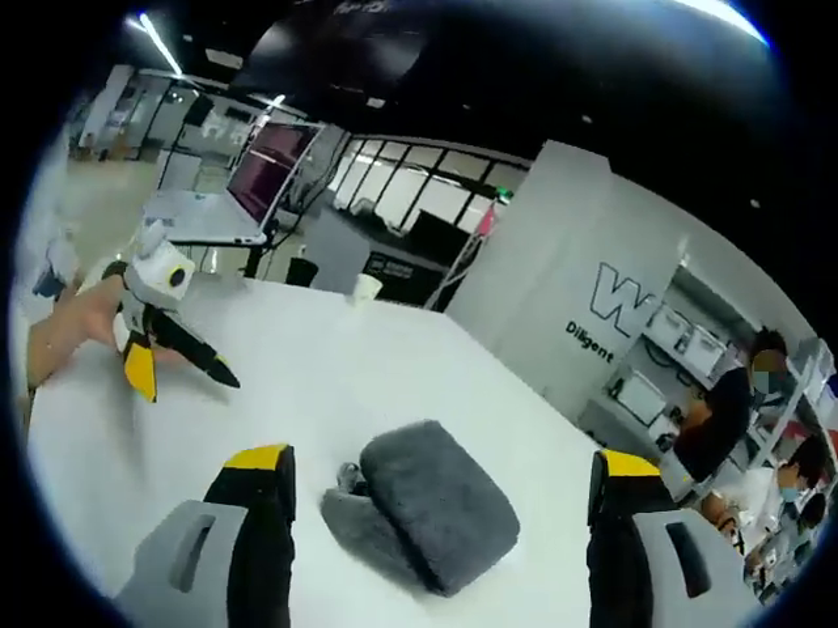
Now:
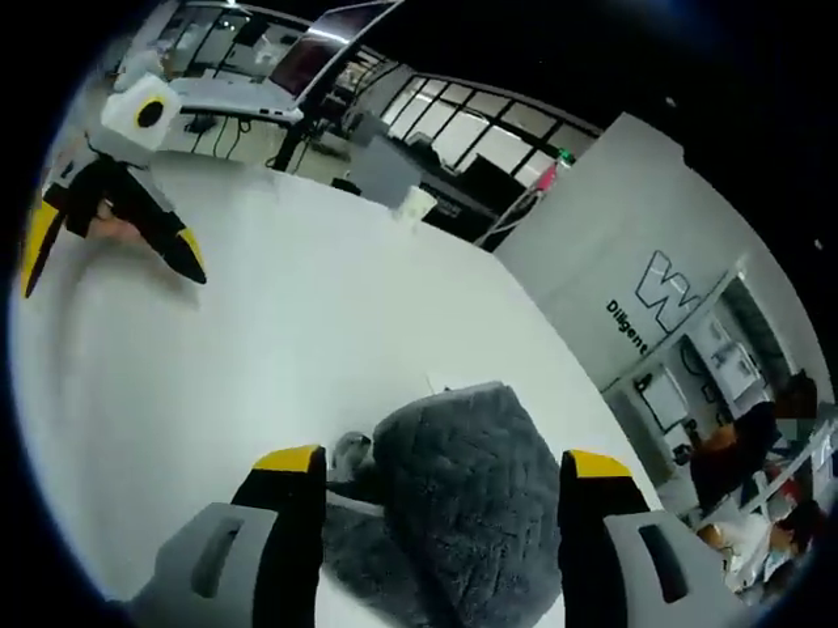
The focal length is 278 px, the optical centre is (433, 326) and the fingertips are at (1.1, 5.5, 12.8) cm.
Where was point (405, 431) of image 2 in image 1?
[376, 452]
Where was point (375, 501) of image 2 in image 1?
[364, 495]
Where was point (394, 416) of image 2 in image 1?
[369, 445]
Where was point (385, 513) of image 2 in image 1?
[373, 502]
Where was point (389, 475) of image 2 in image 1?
[372, 480]
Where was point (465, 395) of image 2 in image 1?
[409, 429]
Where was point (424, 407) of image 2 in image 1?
[386, 437]
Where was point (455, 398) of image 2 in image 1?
[403, 431]
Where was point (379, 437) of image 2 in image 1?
[362, 460]
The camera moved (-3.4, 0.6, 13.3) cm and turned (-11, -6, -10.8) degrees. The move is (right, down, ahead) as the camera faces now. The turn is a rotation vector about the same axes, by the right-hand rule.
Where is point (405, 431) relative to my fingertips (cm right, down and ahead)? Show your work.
In image 1: (376, 452)
Lens distortion: too large to triangulate
Depth ≈ 14.9 cm
Right of the camera ≈ -1.6 cm
Down from the camera ≈ 5.9 cm
Offset = (right, down, depth) − fingertips = (-1.6, 5.9, 14.9) − (1.1, 5.5, 12.8) = (-2.7, 0.4, 2.1) cm
Between the fingers? no
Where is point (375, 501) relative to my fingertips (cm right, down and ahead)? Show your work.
In image 1: (364, 495)
Lens distortion: too large to triangulate
Depth ≈ 16.2 cm
Right of the camera ≈ -4.0 cm
Down from the camera ≈ 12.2 cm
Offset = (right, down, depth) − fingertips = (-4.0, 12.2, 16.2) − (1.1, 5.5, 12.8) = (-5.1, 6.7, 3.4) cm
Between the fingers? no
